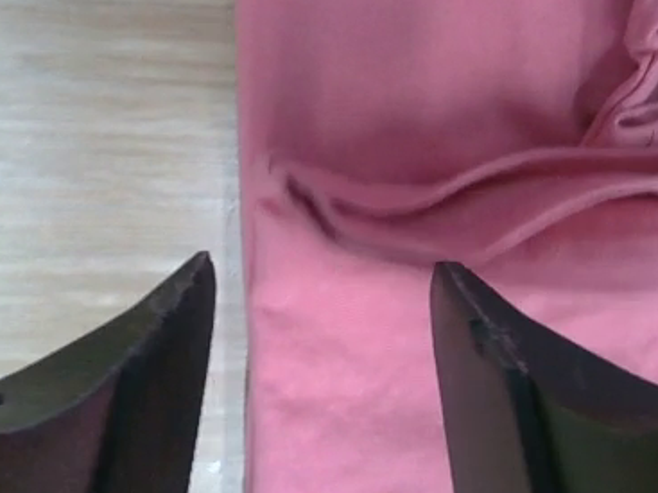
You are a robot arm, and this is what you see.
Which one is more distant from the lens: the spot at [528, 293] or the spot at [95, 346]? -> the spot at [528, 293]
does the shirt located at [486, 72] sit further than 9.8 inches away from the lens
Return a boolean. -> false
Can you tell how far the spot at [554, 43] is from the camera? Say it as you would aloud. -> eight inches
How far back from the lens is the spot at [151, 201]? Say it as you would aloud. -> eight inches
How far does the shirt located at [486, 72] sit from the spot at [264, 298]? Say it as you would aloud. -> four inches
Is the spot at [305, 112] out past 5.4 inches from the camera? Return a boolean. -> true
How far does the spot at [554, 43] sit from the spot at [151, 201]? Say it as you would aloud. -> five inches
